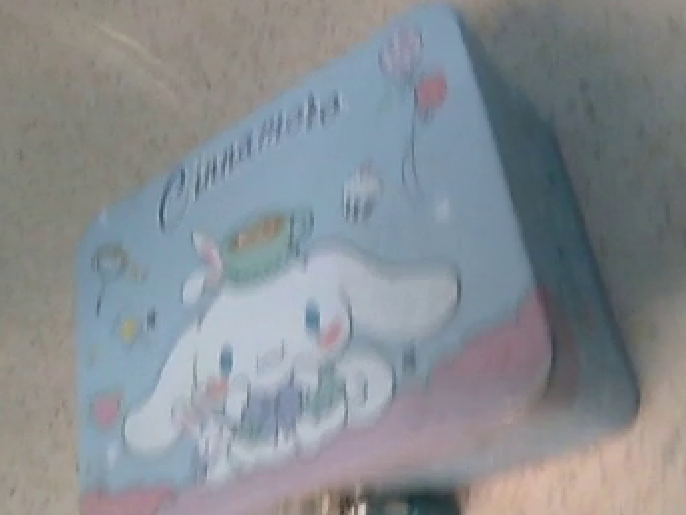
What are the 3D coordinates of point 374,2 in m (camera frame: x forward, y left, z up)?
(0.365, -0.015, 0.115)

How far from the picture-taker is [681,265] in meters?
0.237

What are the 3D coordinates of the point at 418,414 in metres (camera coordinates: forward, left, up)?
(0.193, -0.019, -0.040)

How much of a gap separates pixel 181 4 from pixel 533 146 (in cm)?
28.6

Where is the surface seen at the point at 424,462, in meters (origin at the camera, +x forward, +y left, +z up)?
(0.203, -0.022, -0.055)

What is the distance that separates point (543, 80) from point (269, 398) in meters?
0.160

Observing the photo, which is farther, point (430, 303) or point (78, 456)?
point (78, 456)

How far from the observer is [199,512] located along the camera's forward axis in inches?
9.03

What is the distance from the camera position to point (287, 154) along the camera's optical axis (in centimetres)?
25.3

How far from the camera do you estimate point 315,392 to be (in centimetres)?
21.6

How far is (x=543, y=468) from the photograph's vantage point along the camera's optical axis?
245 millimetres

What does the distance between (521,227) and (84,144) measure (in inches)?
13.93

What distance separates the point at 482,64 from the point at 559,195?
0.052m

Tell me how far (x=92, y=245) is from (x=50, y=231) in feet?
0.621

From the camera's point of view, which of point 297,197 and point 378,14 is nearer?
point 297,197

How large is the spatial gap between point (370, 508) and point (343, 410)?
4.4 centimetres

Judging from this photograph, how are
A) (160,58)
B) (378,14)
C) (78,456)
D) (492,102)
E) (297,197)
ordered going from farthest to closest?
1. (160,58)
2. (378,14)
3. (78,456)
4. (297,197)
5. (492,102)

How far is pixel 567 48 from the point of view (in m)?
0.291

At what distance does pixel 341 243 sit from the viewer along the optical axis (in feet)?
0.745

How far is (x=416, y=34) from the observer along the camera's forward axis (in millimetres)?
234

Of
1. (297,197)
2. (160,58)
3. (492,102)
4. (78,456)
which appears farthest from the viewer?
(160,58)

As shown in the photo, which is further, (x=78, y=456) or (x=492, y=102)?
(x=78, y=456)

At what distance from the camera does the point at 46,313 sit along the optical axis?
45.3 cm
